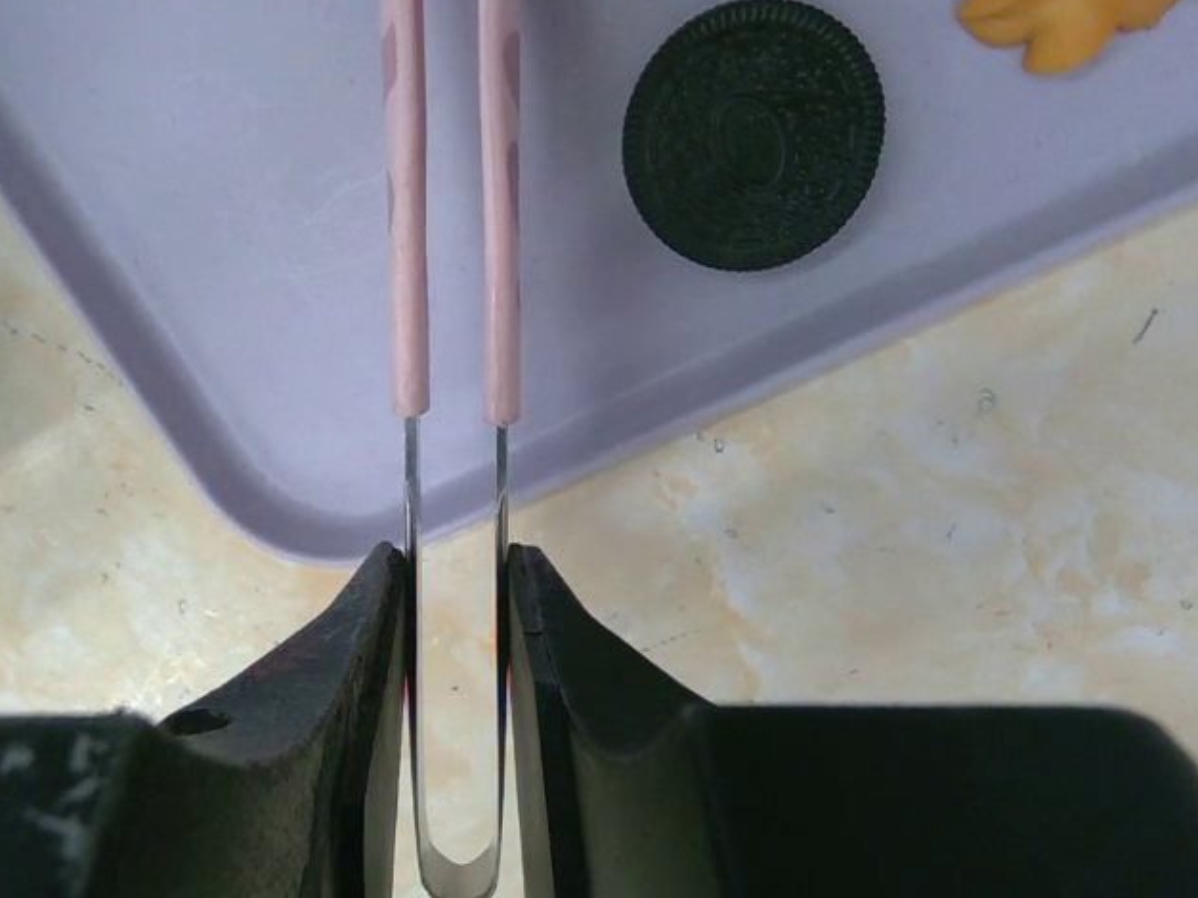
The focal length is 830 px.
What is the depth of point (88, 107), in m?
0.174
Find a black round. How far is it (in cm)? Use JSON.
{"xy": [753, 125], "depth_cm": 14.5}
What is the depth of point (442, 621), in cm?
21.3
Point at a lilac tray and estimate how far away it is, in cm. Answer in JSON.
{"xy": [163, 106], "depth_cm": 17.2}
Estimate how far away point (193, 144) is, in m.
0.174
